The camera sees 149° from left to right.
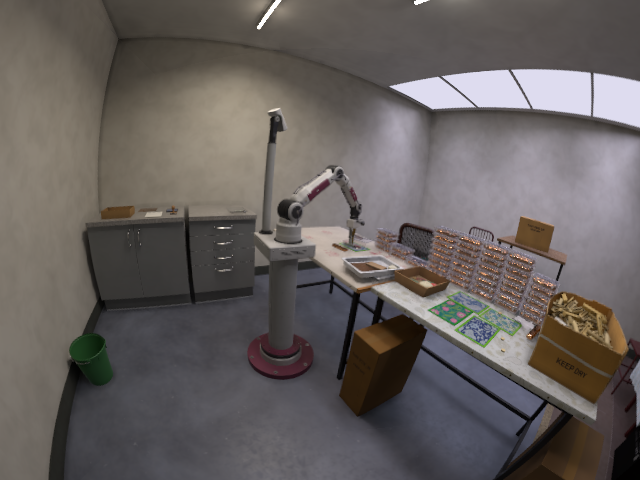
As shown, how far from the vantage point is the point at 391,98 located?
3.148 metres

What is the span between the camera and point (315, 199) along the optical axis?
3.016 meters

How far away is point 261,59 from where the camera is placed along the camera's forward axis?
2.130 meters

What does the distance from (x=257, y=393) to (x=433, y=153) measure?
13.981 feet

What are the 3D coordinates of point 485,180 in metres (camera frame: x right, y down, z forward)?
(2.498, -0.898, 3.021)

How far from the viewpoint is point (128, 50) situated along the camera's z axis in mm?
1367

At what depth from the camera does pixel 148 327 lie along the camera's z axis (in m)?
1.600

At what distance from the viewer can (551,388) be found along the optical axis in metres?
0.449

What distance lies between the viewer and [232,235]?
2.059 m

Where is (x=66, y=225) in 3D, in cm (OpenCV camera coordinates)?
(-182.6, -10.4, 107.1)

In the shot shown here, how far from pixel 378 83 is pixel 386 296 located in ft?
10.213

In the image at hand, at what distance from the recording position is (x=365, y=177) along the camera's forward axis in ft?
10.879

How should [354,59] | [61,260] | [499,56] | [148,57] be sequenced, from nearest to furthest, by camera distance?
[61,260], [499,56], [148,57], [354,59]

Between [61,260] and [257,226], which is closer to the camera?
[61,260]

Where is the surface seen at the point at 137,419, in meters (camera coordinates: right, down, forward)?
(-1.016, 1.000, 0.819)

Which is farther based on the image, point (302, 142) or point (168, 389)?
point (302, 142)

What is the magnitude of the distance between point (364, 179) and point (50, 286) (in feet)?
11.708

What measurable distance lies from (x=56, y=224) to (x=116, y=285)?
83.1cm

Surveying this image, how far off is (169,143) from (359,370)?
2.502 metres

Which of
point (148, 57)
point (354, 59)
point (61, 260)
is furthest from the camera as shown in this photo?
point (354, 59)

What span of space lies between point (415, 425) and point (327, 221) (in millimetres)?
2561

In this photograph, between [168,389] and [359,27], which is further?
[359,27]

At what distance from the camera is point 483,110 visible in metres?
2.821
